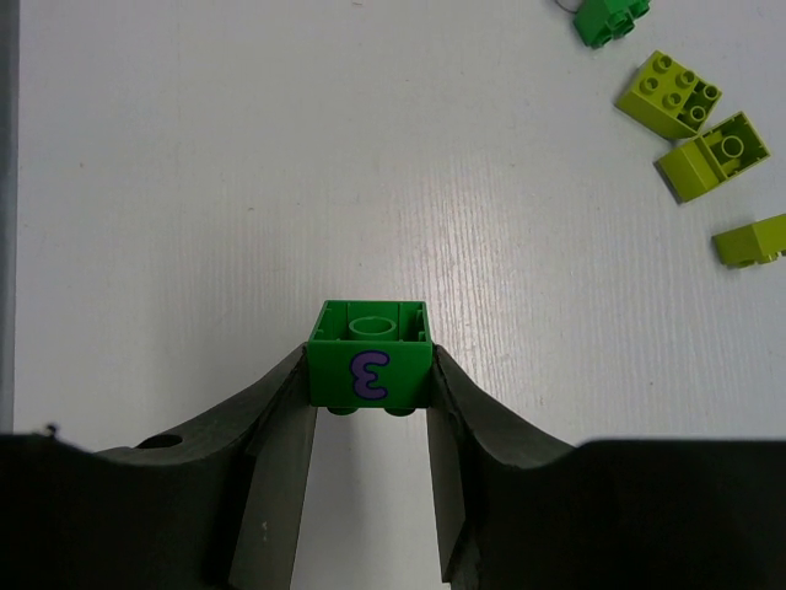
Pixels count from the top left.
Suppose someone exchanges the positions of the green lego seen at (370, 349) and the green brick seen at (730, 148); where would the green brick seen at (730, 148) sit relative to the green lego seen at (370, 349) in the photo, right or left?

left

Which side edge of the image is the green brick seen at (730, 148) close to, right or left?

right

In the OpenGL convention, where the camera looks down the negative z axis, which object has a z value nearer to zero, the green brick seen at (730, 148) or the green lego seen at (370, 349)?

the green lego

